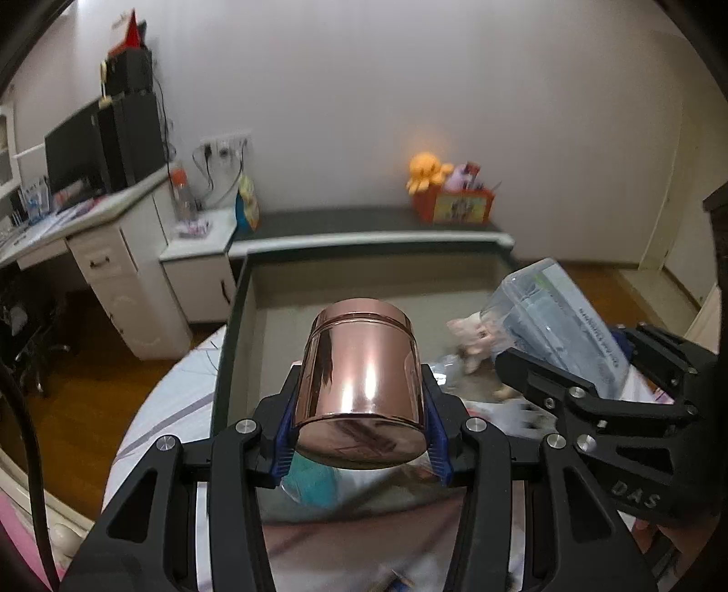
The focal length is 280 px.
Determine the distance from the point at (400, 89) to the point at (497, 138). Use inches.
21.0 inches
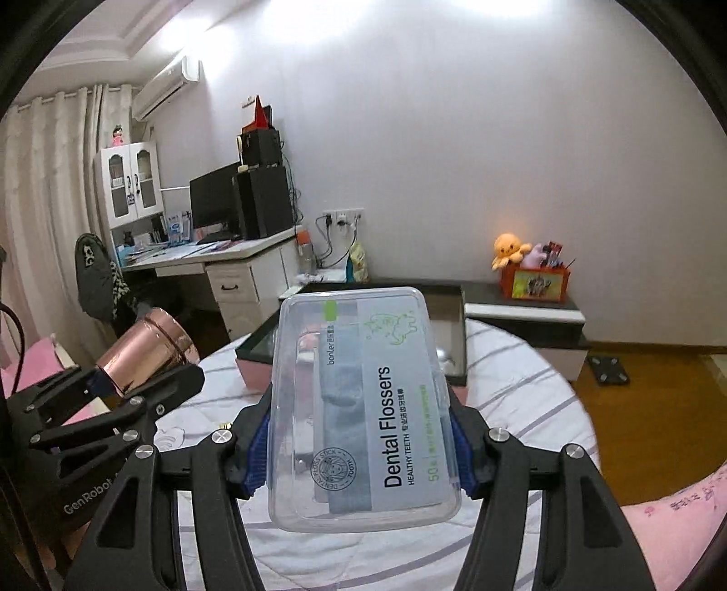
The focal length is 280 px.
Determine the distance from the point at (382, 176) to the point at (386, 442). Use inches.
55.1 inches
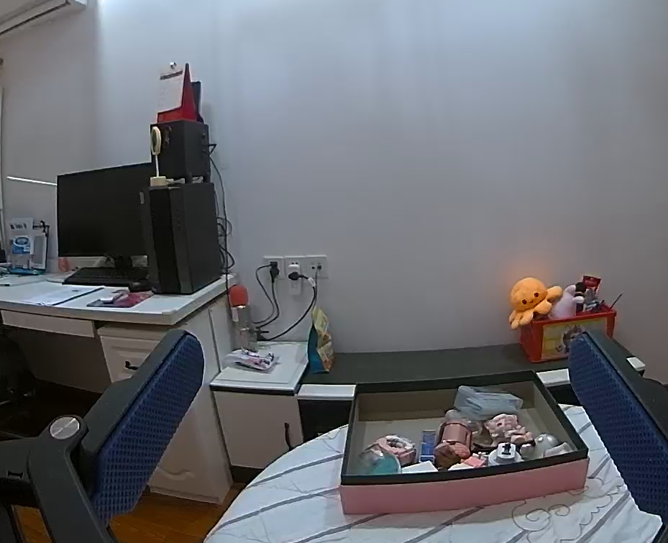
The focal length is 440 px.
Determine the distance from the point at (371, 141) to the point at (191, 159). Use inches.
25.0 inches
